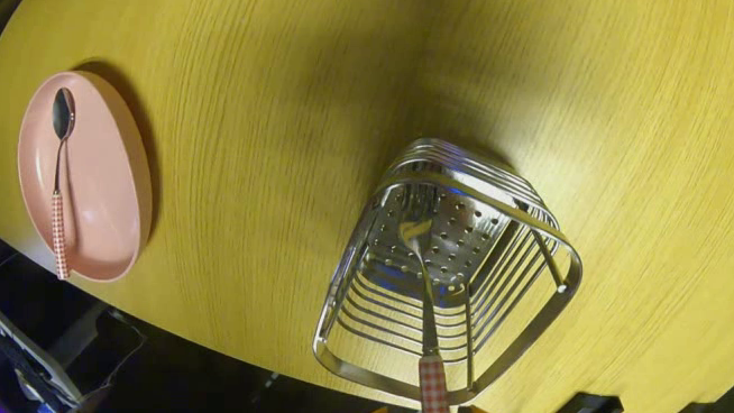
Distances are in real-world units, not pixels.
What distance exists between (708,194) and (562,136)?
0.11 metres

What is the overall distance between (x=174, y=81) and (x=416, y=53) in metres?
0.16

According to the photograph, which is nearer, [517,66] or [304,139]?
[517,66]

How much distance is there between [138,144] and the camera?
214 mm

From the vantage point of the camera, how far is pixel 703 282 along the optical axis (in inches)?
7.03

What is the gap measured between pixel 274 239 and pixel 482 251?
130 mm

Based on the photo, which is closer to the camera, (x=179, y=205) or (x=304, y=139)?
(x=304, y=139)

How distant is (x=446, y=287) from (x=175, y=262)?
21.3 centimetres

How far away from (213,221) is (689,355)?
16.21 inches

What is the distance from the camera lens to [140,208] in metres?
0.22

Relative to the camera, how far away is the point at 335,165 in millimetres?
203

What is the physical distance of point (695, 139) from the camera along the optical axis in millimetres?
144

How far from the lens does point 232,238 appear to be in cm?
24.2

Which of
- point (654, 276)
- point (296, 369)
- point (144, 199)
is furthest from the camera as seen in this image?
point (296, 369)

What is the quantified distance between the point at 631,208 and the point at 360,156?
15.9 centimetres

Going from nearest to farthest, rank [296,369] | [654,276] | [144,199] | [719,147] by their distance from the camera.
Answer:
[719,147], [654,276], [144,199], [296,369]

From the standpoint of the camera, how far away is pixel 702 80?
12.8 centimetres

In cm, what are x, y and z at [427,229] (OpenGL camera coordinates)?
(3.1, -1.4, -19.1)

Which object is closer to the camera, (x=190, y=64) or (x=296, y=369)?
(x=190, y=64)

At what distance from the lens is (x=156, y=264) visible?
0.28m

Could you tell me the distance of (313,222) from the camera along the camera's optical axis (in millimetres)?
221

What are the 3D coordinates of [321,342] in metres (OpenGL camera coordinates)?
(-0.020, -0.063, -0.142)

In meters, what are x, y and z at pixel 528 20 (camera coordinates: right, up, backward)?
(0.072, 0.111, -0.148)
